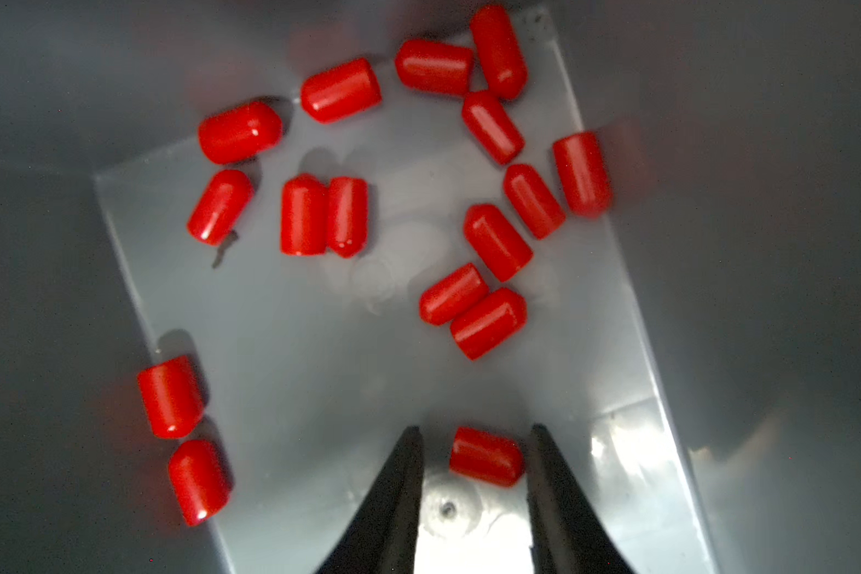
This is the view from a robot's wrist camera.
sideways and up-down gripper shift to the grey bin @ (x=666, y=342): 0.046 meters right, 0.027 meters up.
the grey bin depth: 0.091 meters.
